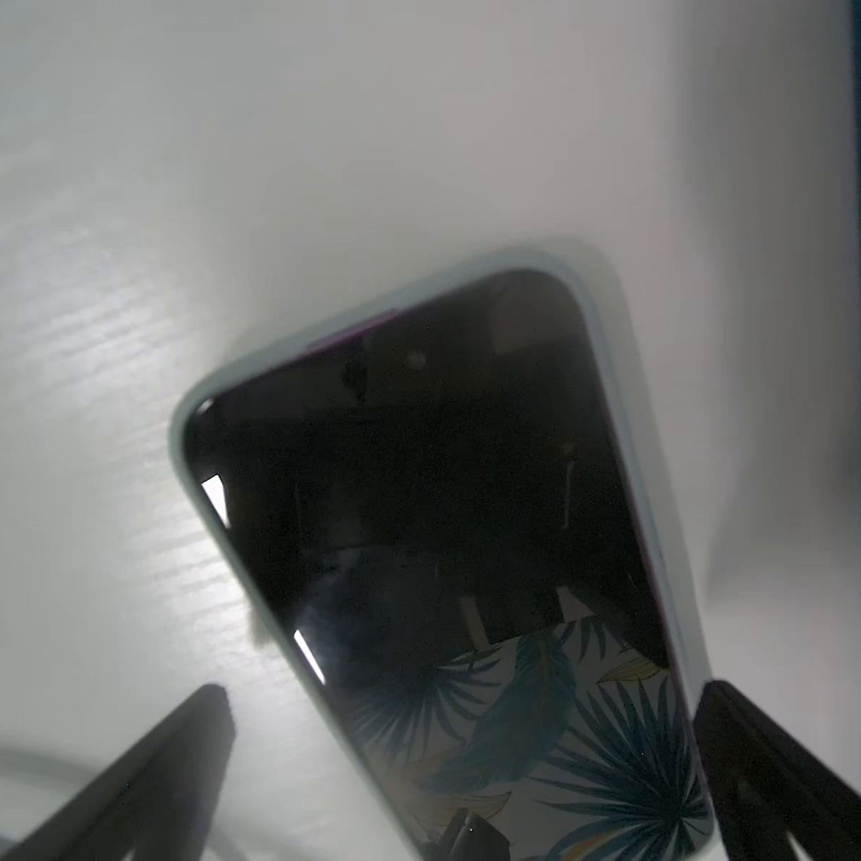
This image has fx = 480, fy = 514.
The distance separating the phone at (407, 464) from the fingertips is 4.6 centimeters.
